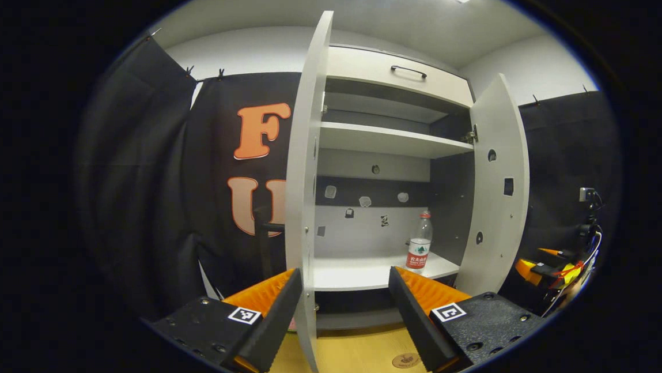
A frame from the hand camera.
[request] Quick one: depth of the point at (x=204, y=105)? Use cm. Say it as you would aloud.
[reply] seventy-six centimetres
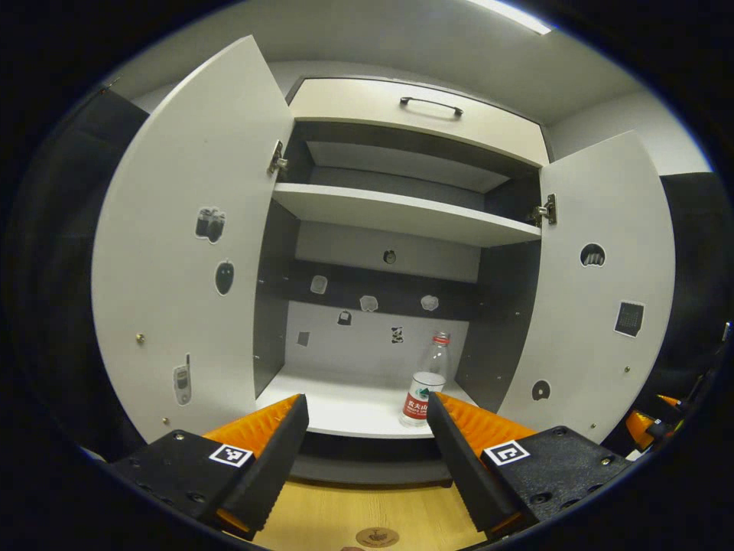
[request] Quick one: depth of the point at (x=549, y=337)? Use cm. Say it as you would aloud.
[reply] thirty centimetres
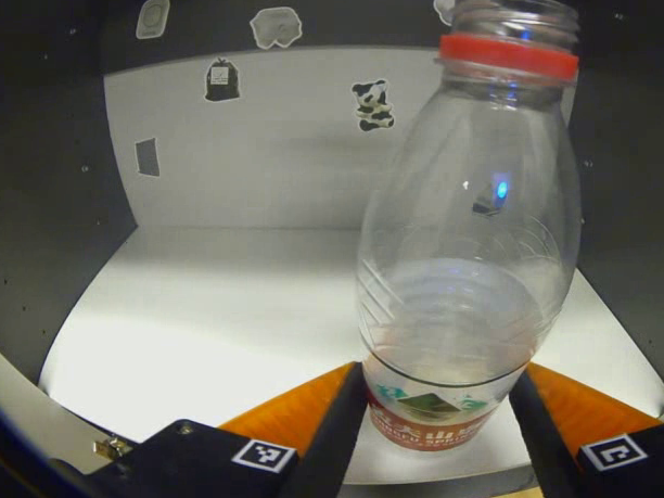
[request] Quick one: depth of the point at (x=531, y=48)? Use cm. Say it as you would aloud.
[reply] five centimetres
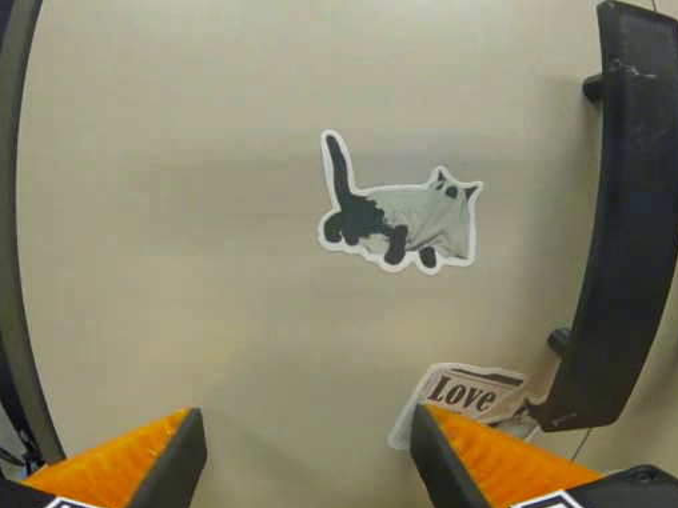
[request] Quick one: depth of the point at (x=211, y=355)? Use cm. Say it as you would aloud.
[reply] thirteen centimetres
